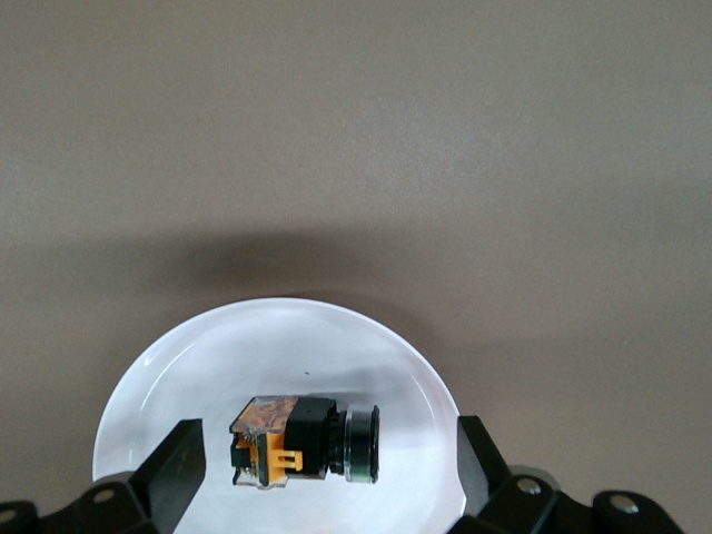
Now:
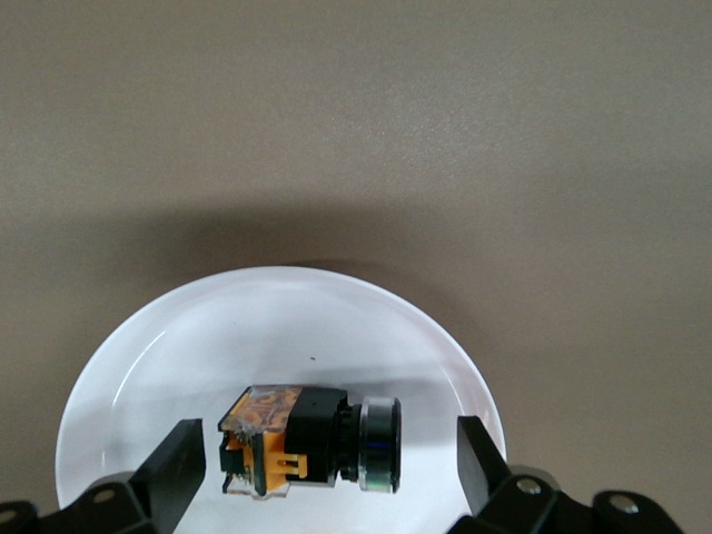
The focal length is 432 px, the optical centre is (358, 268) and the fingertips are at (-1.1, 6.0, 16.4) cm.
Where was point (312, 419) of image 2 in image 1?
[306, 423]
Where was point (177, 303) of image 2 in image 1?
[193, 327]
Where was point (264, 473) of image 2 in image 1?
[267, 467]
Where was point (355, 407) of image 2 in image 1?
[341, 413]
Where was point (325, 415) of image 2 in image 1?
[317, 420]
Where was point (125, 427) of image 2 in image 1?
[149, 431]
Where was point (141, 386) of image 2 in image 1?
[163, 397]
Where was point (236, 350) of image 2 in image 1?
[243, 367]
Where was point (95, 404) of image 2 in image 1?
[126, 411]
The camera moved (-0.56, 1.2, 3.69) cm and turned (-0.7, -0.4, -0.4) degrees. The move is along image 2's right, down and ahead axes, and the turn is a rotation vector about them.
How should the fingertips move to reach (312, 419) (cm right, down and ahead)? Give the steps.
Match in image 1: (306, 423)
Lens distortion: small
With the camera's turn undone = (306, 423) rotated by (0.7, 0.4, 0.4) degrees = (308, 417)
Shift in x = 308 - 312 = -4 px, too small to triangulate
Depth by eye: about 16.0 cm
Right of the camera = (x - centre x) * depth / focal length = (312 - 358) * 16.0 / 432 = -1.7 cm
Down from the camera = (y - centre y) * depth / focal length = (419 - 268) * 16.0 / 432 = 5.6 cm
From the fingertips = (right, down, depth) - fingertips = (-1.7, 5.6, 16.0) - (-1.1, 6.0, 16.4) = (-0.6, -0.4, -0.4) cm
Between the fingers? yes
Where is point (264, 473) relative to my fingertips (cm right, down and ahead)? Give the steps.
Match in image 1: (267, 467)
Lens distortion: small
With the camera's turn undone = (267, 467) rotated by (0.7, 0.4, 0.4) degrees = (269, 460)
Shift in y = 460 - 473 = -13 px
Pixels from centre = 460 - 268 = 192 px
Depth = (focal length * move down - pixels from centre * move ahead) / shift = (432 * 1.2 - 192 * 3.69) / (-13) = (518.4 - 708.48) / (-13) = -190.08 / (-13) = 14.6 cm
Right of the camera = (x - centre x) * depth / focal length = (264 - 358) * 14.6 / 432 = -3.2 cm
Down from the camera = (y - centre y) * depth / focal length = (473 - 268) * 14.6 / 432 = 6.9 cm
From the fingertips = (right, down, depth) - fingertips = (-3.2, 6.9, 14.6) - (-1.1, 6.0, 16.4) = (-2.1, 0.9, -1.8) cm
Between the fingers? maybe
